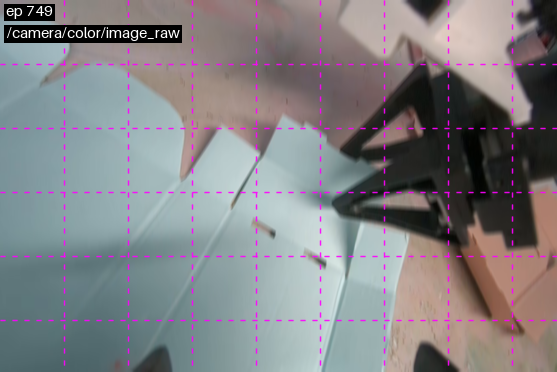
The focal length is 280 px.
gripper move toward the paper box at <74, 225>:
4.9 in left, then 0.0 in up, then 3.1 in forward
